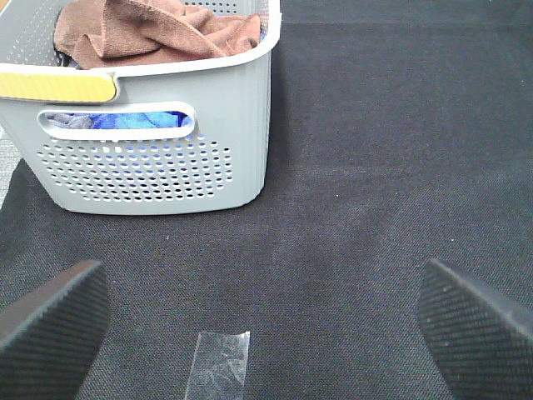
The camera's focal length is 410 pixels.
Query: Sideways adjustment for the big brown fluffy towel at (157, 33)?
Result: Left: 11.3 cm
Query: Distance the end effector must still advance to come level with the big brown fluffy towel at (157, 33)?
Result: 38.7 cm
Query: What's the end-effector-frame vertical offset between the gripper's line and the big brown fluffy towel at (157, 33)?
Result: Up: 6.3 cm
